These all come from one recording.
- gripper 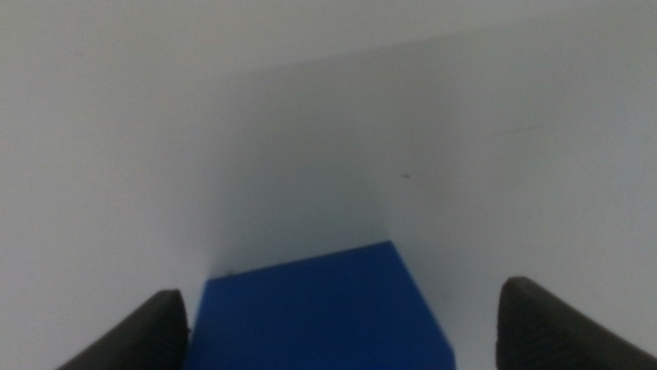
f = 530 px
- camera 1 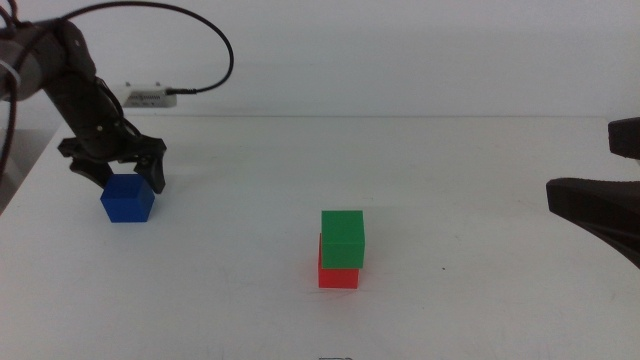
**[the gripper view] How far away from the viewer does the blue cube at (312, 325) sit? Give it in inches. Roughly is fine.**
5

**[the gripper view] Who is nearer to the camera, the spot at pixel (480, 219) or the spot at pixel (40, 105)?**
spot at pixel (40, 105)

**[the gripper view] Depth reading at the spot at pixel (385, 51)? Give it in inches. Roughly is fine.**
6

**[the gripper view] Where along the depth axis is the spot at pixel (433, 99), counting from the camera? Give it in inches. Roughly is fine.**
6

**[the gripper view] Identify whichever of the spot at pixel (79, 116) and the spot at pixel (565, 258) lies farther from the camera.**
spot at pixel (565, 258)

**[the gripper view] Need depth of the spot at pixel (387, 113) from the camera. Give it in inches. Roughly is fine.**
6

